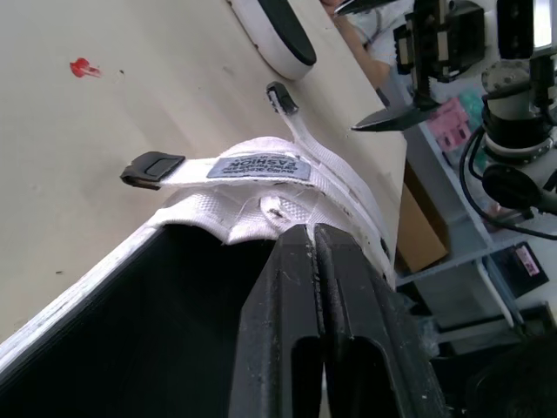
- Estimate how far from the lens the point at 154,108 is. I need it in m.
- Its depth is about 0.183 m.
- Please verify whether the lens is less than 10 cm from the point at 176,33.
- No
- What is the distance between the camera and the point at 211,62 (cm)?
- Roughly 24.8 cm.
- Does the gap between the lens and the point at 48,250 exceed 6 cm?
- Yes
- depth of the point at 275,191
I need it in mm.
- The depth is 119 mm.
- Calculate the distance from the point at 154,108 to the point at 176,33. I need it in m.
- About 0.079 m, straight-line.
